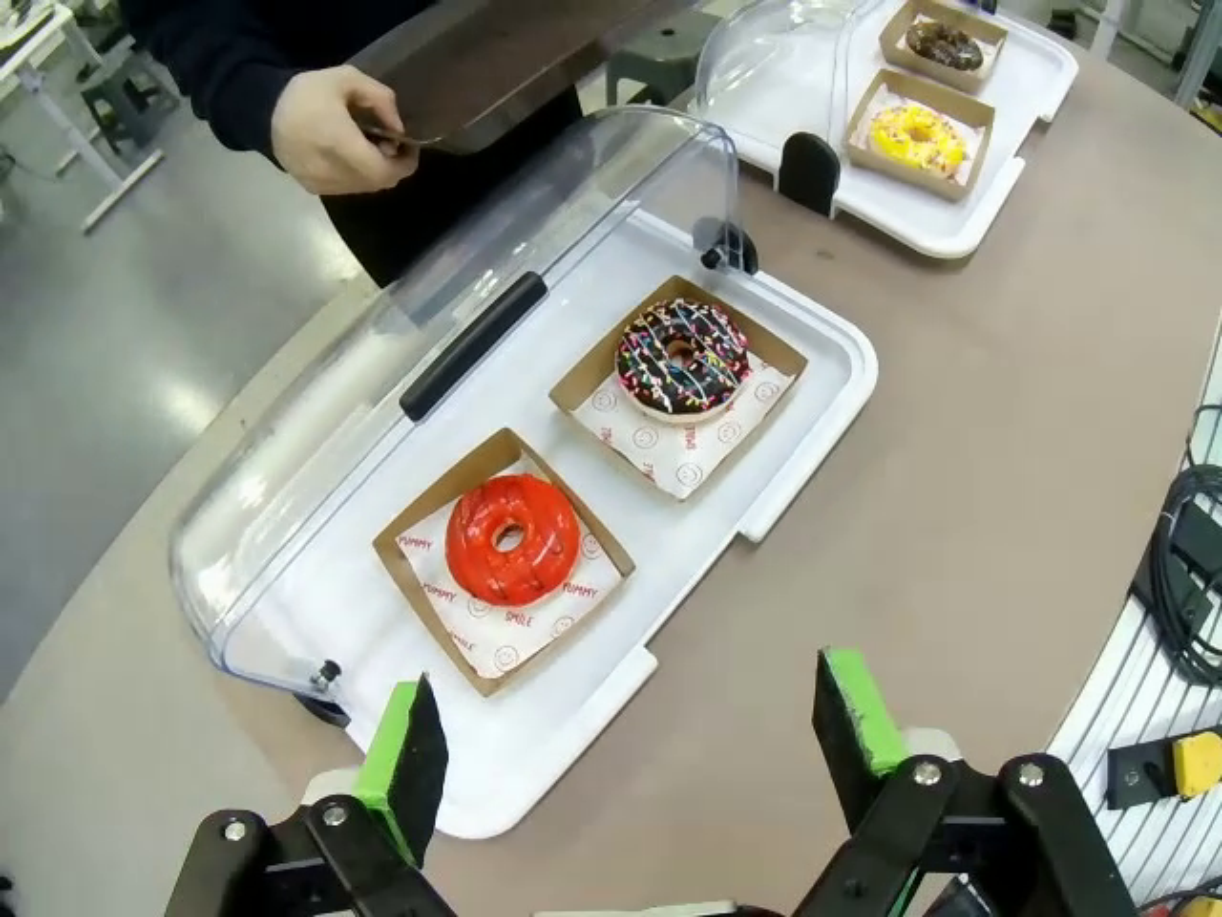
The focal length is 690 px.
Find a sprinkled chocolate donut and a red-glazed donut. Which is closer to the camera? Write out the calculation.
Sprinkled chocolate donut: at (680, 358), depth ≈ 50.9 cm
Red-glazed donut: at (520, 574), depth ≈ 43.6 cm
Comparison: 43.6 < 50.9
Answer: red-glazed donut
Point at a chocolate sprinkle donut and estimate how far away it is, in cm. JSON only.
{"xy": [948, 46], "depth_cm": 59.6}
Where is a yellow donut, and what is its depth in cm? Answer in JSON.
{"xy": [909, 134], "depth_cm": 55.5}
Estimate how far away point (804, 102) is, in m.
0.62
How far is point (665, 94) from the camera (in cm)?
150.3
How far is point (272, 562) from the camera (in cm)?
31.8
